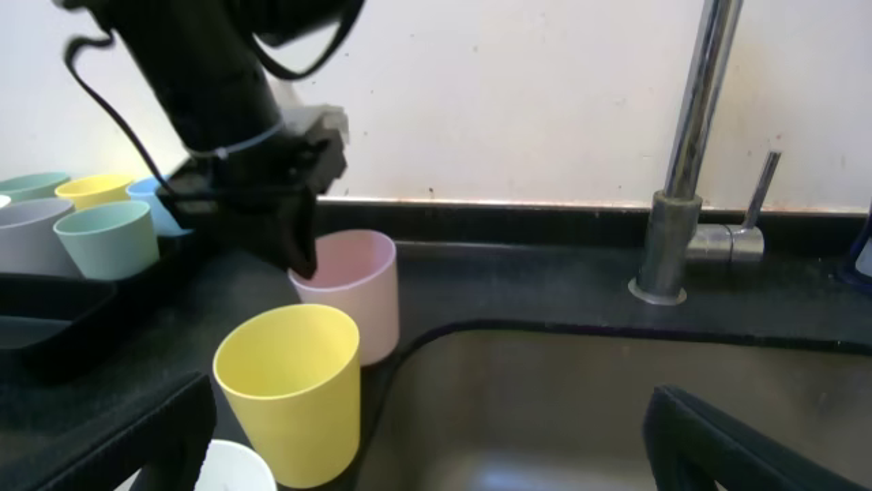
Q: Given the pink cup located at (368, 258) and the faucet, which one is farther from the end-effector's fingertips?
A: the faucet
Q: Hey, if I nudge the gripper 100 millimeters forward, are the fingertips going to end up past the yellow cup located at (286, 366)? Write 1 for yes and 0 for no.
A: 0
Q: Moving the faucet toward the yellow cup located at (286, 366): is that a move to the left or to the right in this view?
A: left
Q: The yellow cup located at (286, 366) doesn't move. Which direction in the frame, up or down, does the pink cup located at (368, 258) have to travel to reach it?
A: down
